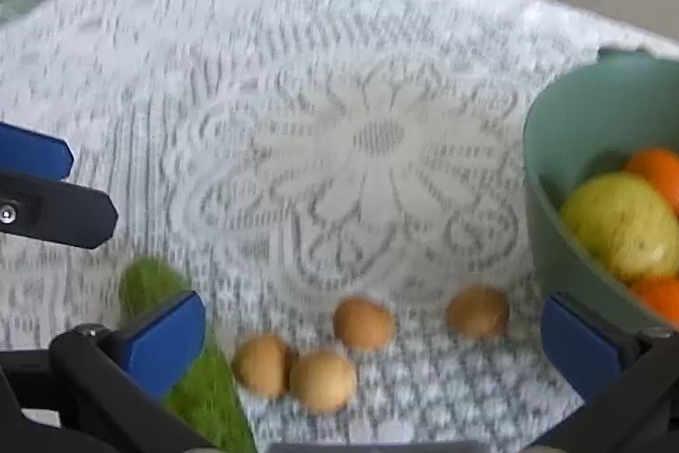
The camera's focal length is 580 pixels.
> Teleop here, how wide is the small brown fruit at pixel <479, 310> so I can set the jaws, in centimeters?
Around 2.6 cm, I'd say.
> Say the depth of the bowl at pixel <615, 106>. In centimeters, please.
28.3 cm, roughly.
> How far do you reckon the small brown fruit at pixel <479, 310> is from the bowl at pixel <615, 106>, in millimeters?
I'd say 133 mm.
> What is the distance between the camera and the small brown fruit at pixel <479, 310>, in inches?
About 9.1 in from the camera.
